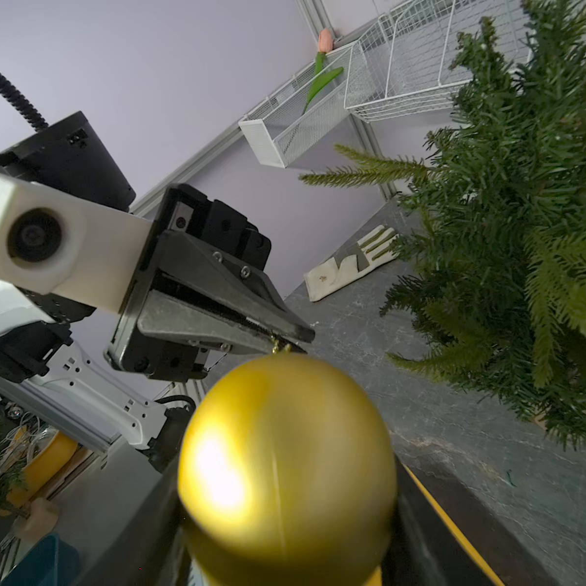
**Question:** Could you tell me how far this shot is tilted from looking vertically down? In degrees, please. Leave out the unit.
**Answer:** 58

